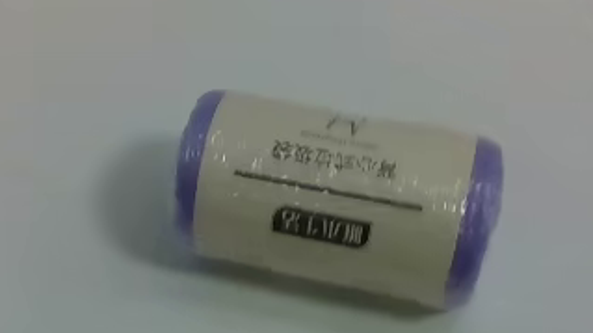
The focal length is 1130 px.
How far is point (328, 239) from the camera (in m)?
0.404
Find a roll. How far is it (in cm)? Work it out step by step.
Pixel: (337, 199)
Endpoints: (177, 160), (491, 231)
Apparent size = √((491 - 177)² + (231 - 160)²) = 322 px
Actual size ≈ 11.4 cm
Depth = focal length · actual size / apparent size = 1130 · 11.4 / 322 = 40.0 cm
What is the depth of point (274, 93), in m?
0.498
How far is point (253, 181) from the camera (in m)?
0.403
